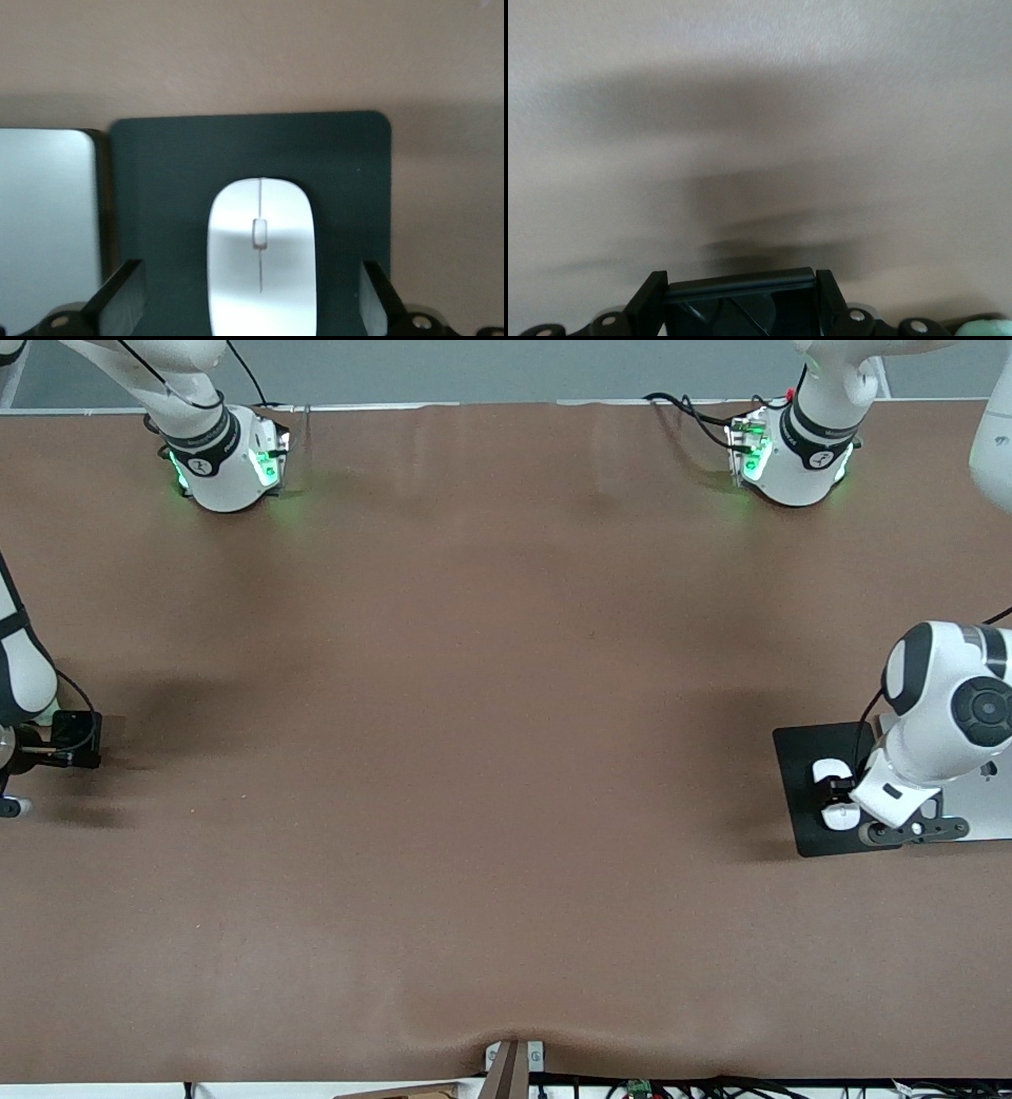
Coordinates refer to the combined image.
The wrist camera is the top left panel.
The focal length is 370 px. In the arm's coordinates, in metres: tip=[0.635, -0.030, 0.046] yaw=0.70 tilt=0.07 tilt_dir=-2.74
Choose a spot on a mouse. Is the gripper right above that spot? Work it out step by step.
Mouse: pixel (260, 266)
Going straight down, the gripper lands at: (259, 256)
Offset right in the image ≈ 0.000 m
Offset up in the image ≈ -0.006 m
Image right, in the arm's axes = (cos(yaw), sin(yaw)) = (cos(0.70), sin(0.70)) = (0.765, 0.644)
Image up, in the arm's axes = (-sin(yaw), cos(yaw)) = (-0.644, 0.765)
Move = offset right * image right + offset up * image up = 0.000 * (0.765, 0.644) + (-0.006) * (-0.644, 0.765) = (0.004, -0.005) m
New position = tip + move = (0.635, -0.030) + (0.004, -0.005) = (0.639, -0.035) m
Distance to move = sqrt(0.004^2 + (-0.005)^2) = 0.006 m
Lined up (within 0.02 m)? 0.006 < 0.02, so yes
